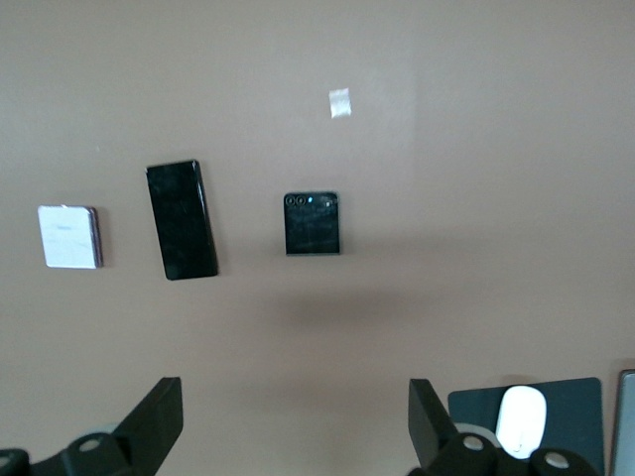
**Question:** Poking the long black phone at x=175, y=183 so it drifts toward the white mouse: right or left side, as the camera sees it? Format: JSON
**Answer:** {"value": "left"}

**Question:** Spin the picture a full turn in its own plane. Which side of the long black phone is the white mouse on then, right or left? Format: JSON
**Answer:** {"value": "right"}

